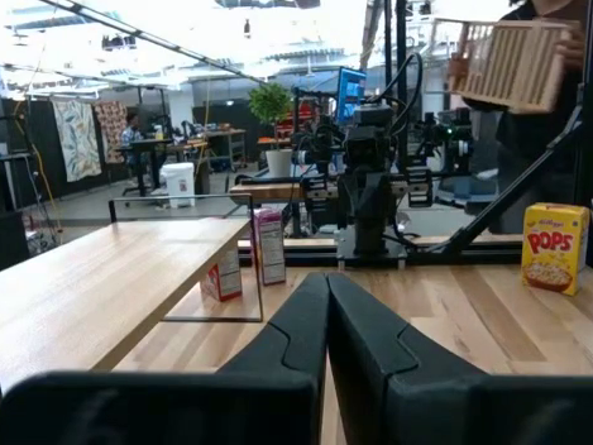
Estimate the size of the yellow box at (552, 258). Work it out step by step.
Physical size ≈ 12.8 cm
Opposite edges: (550, 289), (558, 205)
Size in the image = √((558 - 550)² + (289 - 205)²) = 84 px
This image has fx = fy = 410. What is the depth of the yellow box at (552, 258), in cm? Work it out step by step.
Distance from the camera = focal length × physical size / size in the image = 410 × 12.8 / 84 = 62.5 cm
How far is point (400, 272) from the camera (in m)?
0.726
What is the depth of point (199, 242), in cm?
44.8
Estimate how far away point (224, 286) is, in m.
0.656
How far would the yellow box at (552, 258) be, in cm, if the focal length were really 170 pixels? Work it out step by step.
Distance from the camera = focal length × physical size / size in the image = 170 × 12.8 / 84 = 25.9 cm
